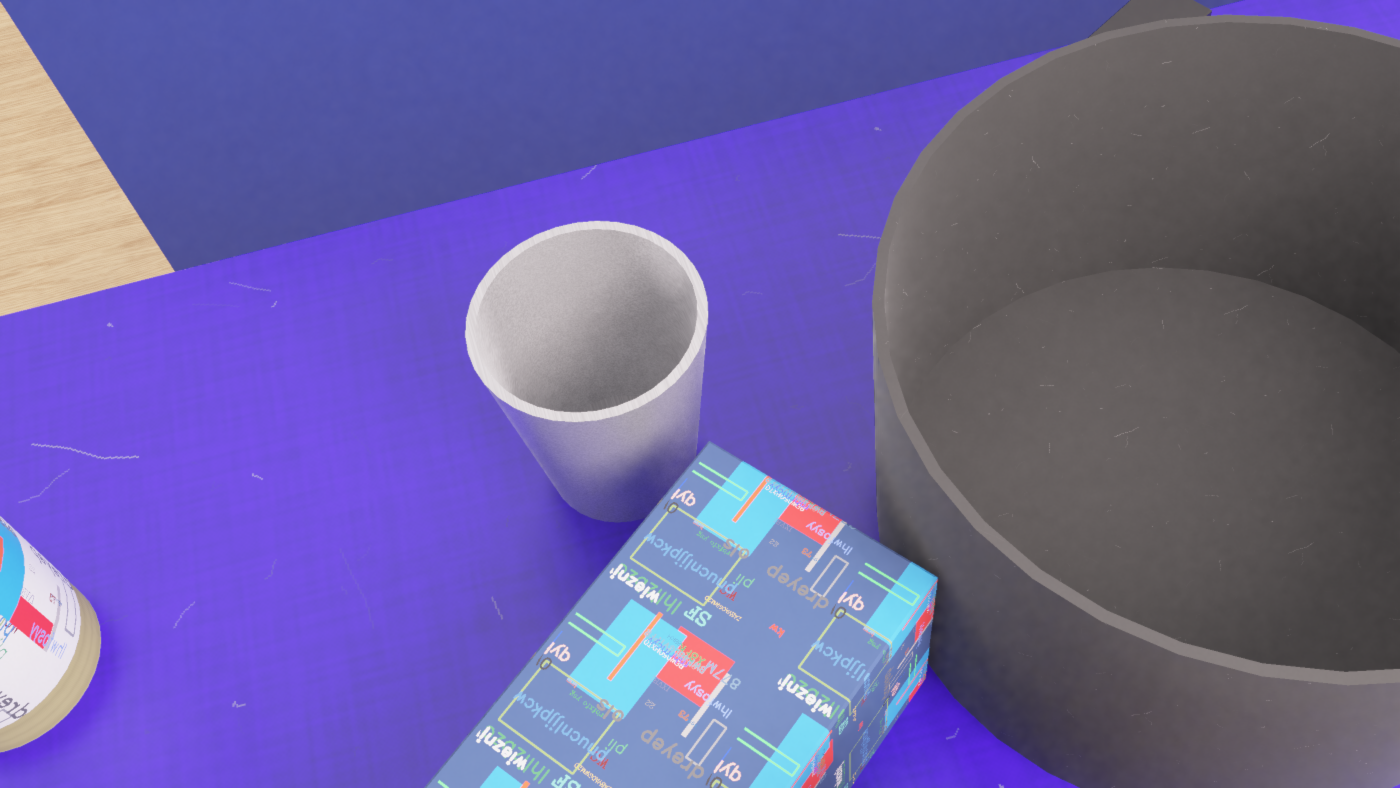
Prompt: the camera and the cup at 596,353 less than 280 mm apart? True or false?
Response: False

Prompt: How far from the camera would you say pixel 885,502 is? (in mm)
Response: 417 mm

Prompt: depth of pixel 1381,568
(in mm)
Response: 440 mm

